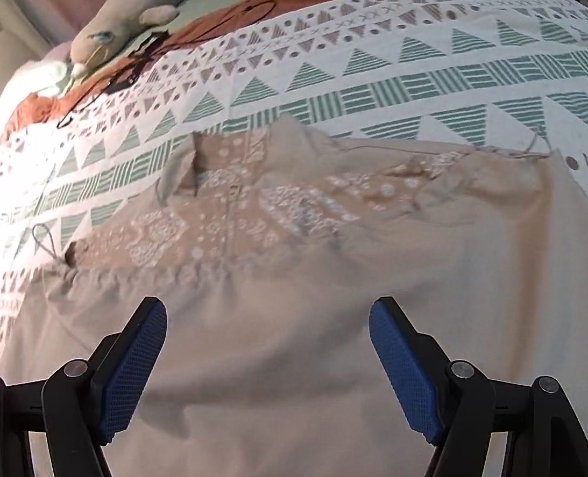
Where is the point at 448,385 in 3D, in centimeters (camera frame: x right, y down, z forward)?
(3.9, 3.7, 7.1)

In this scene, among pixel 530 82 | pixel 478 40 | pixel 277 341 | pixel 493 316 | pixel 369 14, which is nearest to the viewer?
pixel 493 316

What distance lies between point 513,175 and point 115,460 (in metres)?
0.45

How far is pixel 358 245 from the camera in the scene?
10.40 inches

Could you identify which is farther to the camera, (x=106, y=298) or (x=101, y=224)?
(x=101, y=224)

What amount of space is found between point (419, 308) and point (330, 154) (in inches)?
6.96

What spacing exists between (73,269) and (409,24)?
610 millimetres

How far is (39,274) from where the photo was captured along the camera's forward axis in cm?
37.1

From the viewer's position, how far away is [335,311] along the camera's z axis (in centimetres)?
24.7

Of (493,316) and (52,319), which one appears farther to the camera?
(52,319)

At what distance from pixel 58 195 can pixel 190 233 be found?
15.16 inches

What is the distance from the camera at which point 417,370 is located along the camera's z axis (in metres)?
0.08

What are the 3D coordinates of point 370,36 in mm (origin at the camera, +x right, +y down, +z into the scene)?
(127, -311, 439)

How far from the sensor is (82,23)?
1105 millimetres

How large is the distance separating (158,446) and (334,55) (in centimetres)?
53.7

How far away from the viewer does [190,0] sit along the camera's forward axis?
0.93m

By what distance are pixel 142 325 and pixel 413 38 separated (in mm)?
503

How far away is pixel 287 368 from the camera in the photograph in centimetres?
23.9

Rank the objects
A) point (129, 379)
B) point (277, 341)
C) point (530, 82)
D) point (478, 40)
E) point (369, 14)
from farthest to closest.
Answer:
1. point (369, 14)
2. point (478, 40)
3. point (530, 82)
4. point (277, 341)
5. point (129, 379)

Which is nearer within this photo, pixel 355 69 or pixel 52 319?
pixel 52 319

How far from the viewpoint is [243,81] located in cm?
47.6

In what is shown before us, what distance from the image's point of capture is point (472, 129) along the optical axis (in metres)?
0.30

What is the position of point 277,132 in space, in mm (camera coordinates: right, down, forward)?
(-17, -117, 355)
